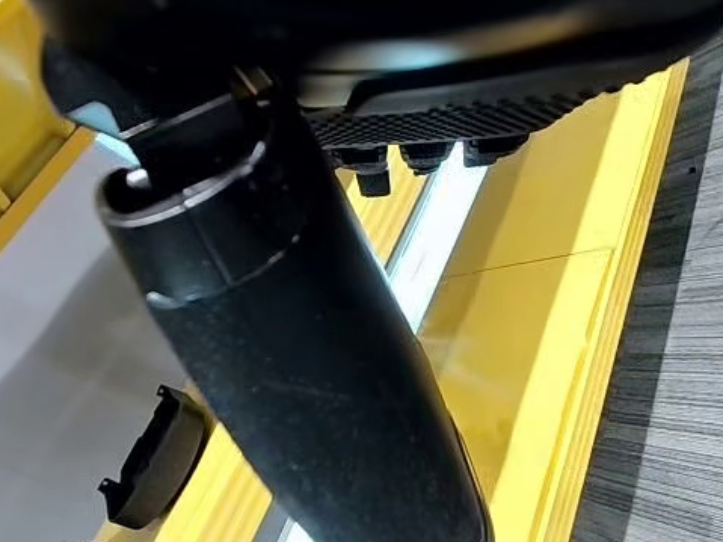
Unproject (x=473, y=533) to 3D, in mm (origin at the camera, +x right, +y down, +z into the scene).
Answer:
(26, 60, 105)

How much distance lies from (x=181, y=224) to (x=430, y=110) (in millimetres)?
42

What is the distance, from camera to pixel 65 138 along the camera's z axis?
530 millimetres

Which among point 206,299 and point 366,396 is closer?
point 206,299

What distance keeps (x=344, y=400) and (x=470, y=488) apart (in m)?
0.04

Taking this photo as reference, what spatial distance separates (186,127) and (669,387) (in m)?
0.83

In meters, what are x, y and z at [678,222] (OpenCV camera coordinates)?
(0.596, -0.092, 0.841)

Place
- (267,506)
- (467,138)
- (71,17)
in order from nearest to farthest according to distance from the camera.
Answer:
(71,17) → (467,138) → (267,506)

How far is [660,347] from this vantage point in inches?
29.12

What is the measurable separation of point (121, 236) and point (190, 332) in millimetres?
18

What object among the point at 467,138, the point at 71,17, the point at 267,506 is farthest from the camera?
the point at 267,506

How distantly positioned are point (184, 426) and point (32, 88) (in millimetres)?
370

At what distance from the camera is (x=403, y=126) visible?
7.9cm

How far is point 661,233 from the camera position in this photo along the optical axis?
0.86 metres

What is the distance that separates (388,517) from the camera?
0.316ft

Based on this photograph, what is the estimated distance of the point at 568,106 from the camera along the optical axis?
0.242 ft

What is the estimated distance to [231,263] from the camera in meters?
0.07

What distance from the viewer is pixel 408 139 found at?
8.8 cm

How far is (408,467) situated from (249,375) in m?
0.04

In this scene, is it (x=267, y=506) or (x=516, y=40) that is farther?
(x=267, y=506)

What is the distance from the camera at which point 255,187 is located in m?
0.06

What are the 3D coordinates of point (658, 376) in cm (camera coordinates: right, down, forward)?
(47.2, 16.7, 71.7)
